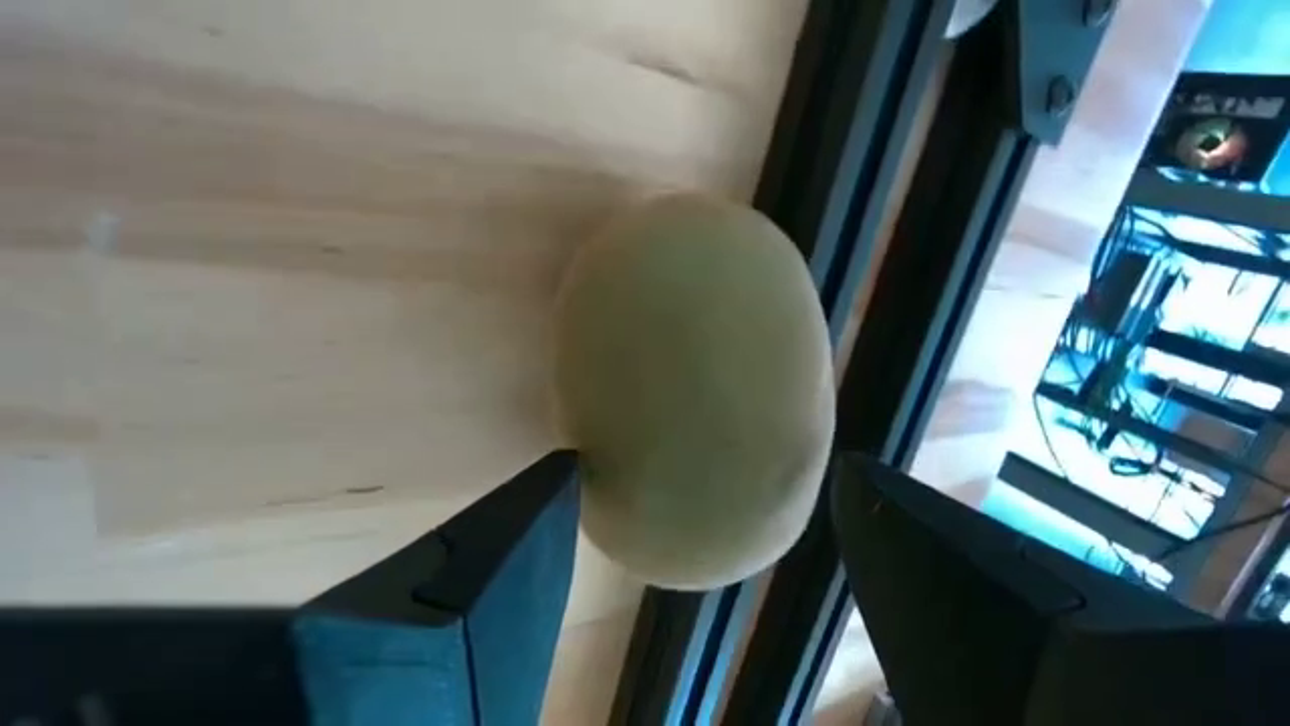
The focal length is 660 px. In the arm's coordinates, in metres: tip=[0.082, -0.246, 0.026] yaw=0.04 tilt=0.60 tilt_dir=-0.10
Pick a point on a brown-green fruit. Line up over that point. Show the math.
Brown-green fruit: at (694, 420)
Where the gripper would land: (711, 478)
Gap right in the picture ≈ -0.004 m
Gap up in the picture ≈ 0.012 m
Picture right, in the arm's axes = (cos(yaw), sin(yaw)) = (cos(0.04), sin(0.04)) = (0.999, 0.040)
Picture up, in the arm's axes = (-sin(yaw), cos(yaw)) = (-0.040, 0.999)
Move = gap right × picture right + gap up × picture up = -0.004 × (0.999, 0.040) + 0.012 × (-0.040, 0.999) = (-0.004, 0.012) m
Goal = tip + move = (0.082, -0.246) + (-0.004, 0.012) = (0.078, -0.234) m
Distance to move = √((-0.004)² + 0.012²) = 0.013 m
Already lined up (within 0.02 m)? 0.013 < 0.02, so yes
